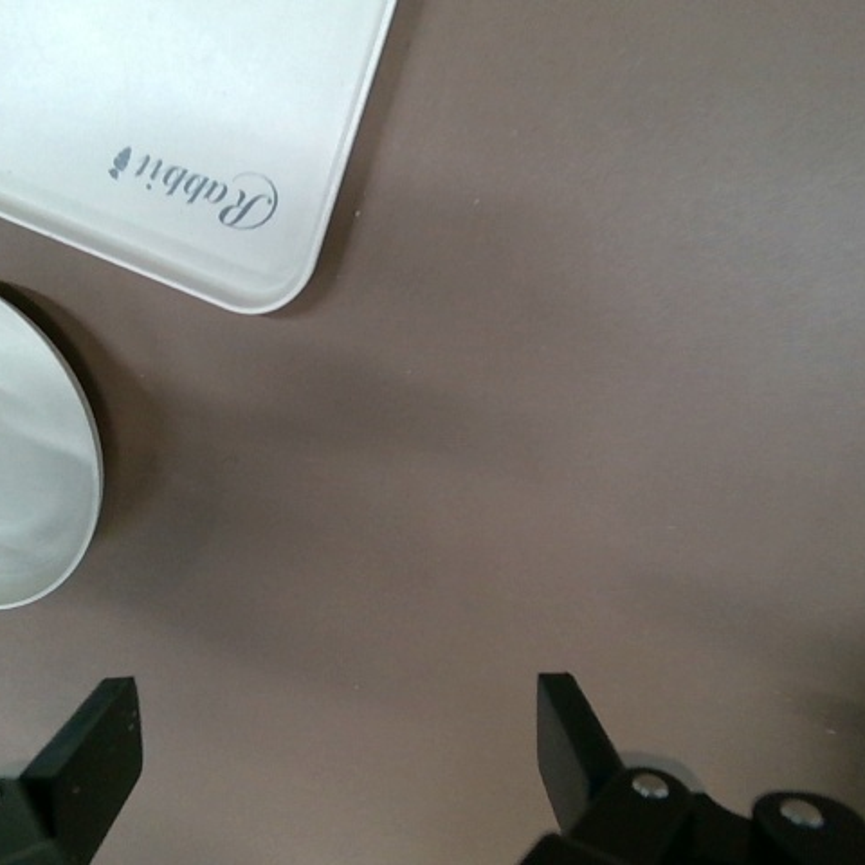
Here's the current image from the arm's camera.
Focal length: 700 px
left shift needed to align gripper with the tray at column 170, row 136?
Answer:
yes
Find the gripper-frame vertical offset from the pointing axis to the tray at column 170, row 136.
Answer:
up: 181 millimeters
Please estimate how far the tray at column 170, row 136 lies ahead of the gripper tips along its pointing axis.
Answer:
186 millimeters
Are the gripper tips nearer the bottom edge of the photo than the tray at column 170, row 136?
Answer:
yes
